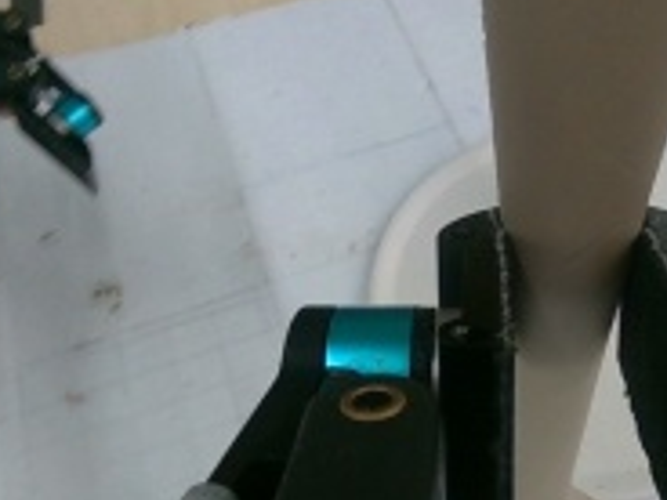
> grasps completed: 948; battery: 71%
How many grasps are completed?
948 grasps
> I want to know how far the surface at column 48, row 371 is from the camera.
About 41.4cm
> What is the distance between the camera and the point at column 607, row 45?
About 6.2cm
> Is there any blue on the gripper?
Yes, a shiny blue part.
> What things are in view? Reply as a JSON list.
["black gripper with blue metal part", "long pale object between the gripper's jaws", "round off-white object", "second black and blue robot part", "pale marked surface"]
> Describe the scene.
A black gripper with a shiny blue part has a long pale object between its jaws. Behind it is a round off-white object on a pale, smudged surface with faint lines. Another black and blue robot part reaches in at the upper left.
> Which has the larger depth value, the surface at column 219, row 429 or the surface at column 74, row 226?
The surface at column 74, row 226
